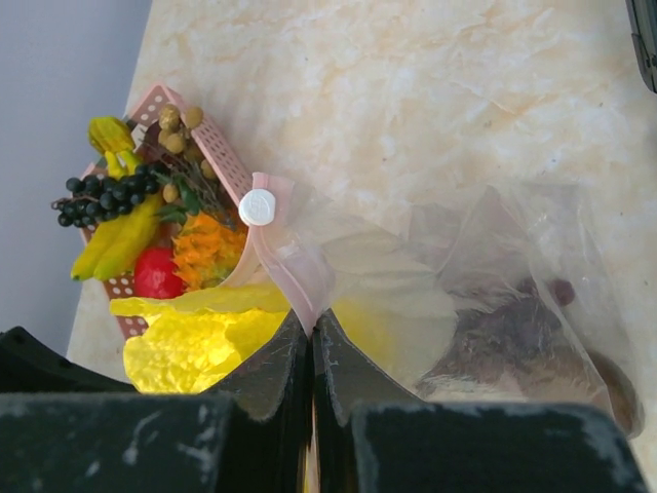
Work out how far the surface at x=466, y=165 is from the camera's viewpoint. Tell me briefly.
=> The surface at x=466, y=165 sits about 40.4 centimetres away.
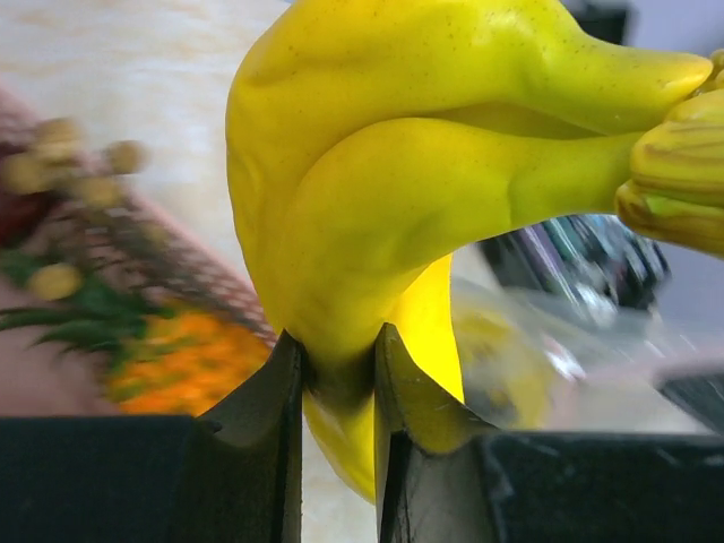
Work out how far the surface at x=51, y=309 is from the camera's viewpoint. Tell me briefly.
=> The surface at x=51, y=309 sits about 28.9 centimetres away.
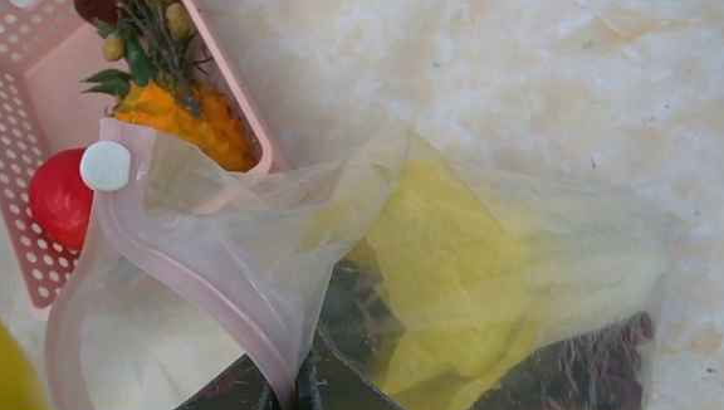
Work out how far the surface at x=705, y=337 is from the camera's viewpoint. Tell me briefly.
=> The surface at x=705, y=337 sits about 33.5 centimetres away.
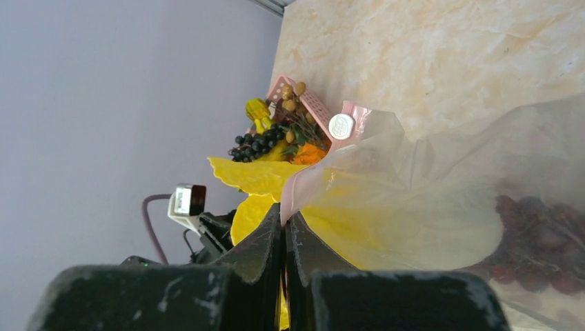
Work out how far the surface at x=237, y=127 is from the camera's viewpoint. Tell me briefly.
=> The surface at x=237, y=127 sits about 80.9 centimetres away.
